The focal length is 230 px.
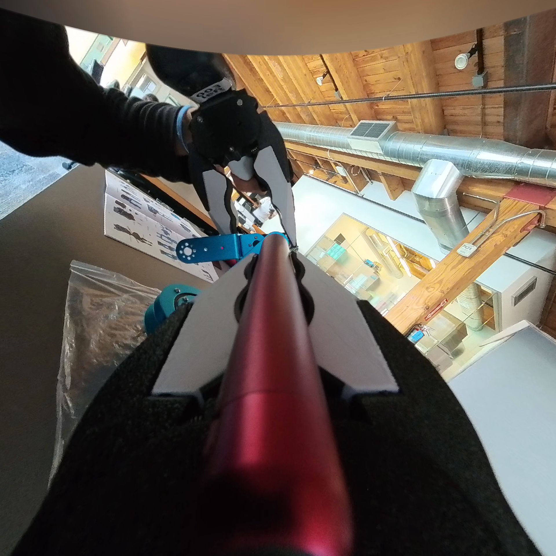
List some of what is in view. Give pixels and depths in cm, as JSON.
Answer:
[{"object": "red electric screwdriver", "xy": [270, 346], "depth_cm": 5.9}]

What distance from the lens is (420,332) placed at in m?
2.41

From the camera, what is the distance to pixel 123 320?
290 mm

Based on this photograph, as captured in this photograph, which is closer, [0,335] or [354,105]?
[0,335]

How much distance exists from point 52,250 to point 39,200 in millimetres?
131

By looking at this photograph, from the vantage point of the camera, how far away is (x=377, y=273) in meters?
4.72

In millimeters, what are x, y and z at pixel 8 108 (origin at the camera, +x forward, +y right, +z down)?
(246, -284, -179)

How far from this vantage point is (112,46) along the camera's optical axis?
3.82 meters

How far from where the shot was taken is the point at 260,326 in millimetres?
66

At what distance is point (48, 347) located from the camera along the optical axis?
8.06 inches

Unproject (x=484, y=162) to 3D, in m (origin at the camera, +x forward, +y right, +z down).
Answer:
(2.291, 2.032, -1.130)

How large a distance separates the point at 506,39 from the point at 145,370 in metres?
2.98

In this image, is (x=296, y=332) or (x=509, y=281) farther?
(x=509, y=281)

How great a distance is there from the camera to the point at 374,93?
357.5 centimetres

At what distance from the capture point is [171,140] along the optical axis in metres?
0.30

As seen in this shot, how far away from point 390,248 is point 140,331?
5172 mm

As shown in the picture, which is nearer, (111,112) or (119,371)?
(119,371)

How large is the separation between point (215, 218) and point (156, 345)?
192 millimetres
